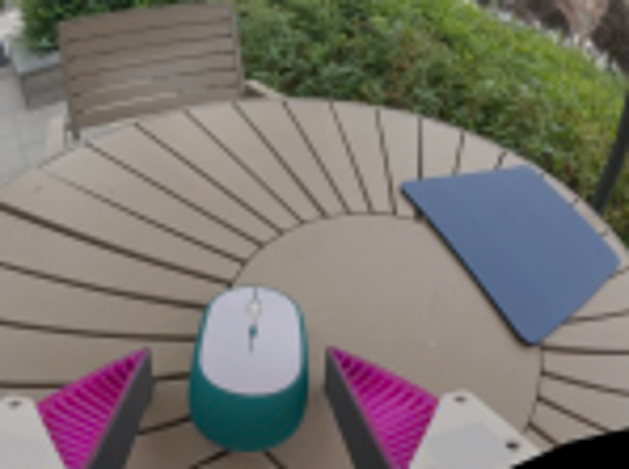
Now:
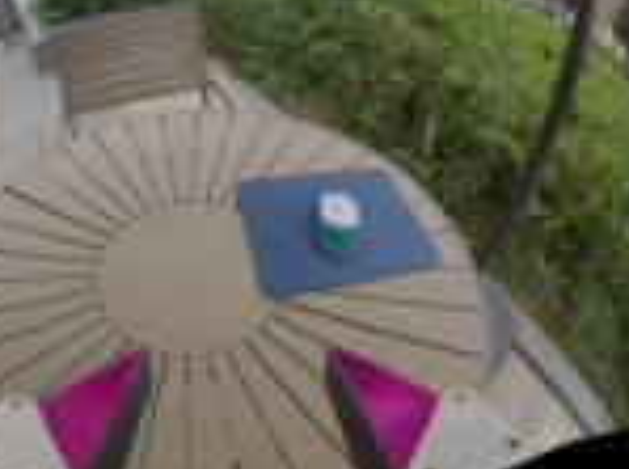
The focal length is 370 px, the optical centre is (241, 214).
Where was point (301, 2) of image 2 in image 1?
[307, 24]
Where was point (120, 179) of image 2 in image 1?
[205, 184]
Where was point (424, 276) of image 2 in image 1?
[618, 281]
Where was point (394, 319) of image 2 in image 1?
[622, 336]
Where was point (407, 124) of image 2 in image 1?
hidden
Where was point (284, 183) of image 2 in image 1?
[450, 184]
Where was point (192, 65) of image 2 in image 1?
[226, 70]
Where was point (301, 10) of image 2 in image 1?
[308, 33]
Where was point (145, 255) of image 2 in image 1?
[314, 314]
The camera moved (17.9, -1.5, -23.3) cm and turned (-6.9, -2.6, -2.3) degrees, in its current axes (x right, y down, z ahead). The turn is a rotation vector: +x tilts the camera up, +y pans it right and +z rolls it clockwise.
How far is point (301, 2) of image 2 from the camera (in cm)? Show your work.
In image 1: (307, 24)
Lens distortion: too large to triangulate
Depth ~ 223.0 cm
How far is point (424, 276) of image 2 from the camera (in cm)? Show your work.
In image 1: (618, 281)
Lens distortion: too large to triangulate
Depth ~ 44.2 cm
